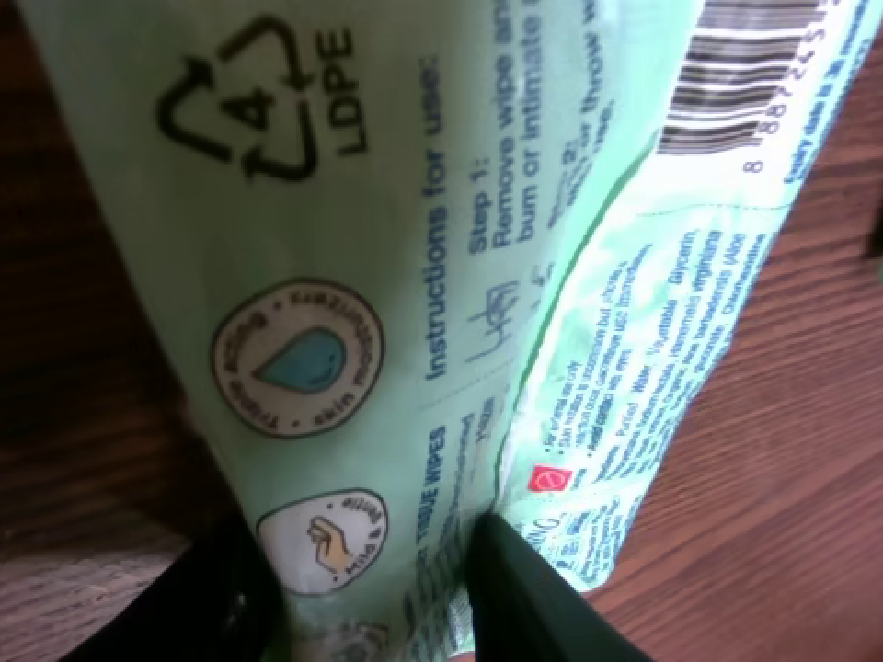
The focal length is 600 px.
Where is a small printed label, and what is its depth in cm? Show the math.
Position in the image: (298, 339)
Edge pixels: (225, 396), (378, 320)
Size in pixels = √((378 − 225)² + (396 − 320)²) = 171 px
Physical size ≈ 1.9 cm
Depth = focal length × physical size ÷ size in pixels = 600 × 1.9 ÷ 171 = 6.7 cm
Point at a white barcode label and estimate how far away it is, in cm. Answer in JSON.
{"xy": [749, 34], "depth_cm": 7.8}
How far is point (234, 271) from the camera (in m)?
0.06
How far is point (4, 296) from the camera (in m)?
0.07
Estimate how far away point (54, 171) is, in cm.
6.4
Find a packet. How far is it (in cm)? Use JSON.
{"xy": [418, 208], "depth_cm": 6.1}
